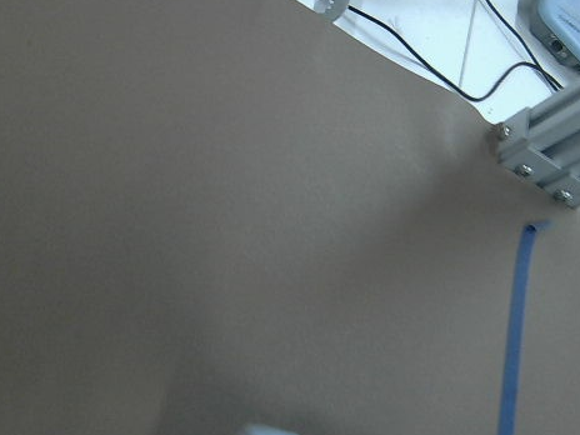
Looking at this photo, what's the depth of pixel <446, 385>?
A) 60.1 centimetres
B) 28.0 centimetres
B
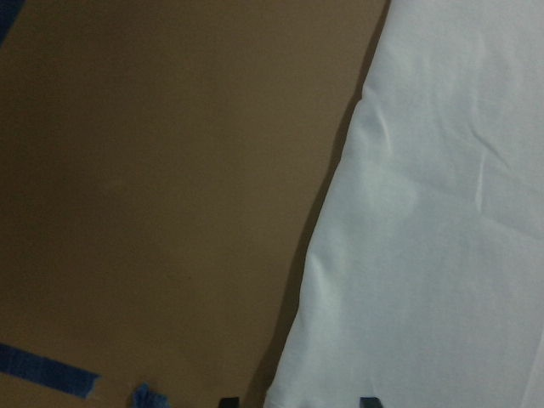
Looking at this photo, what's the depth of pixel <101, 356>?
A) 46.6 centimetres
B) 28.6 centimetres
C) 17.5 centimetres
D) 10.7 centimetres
C
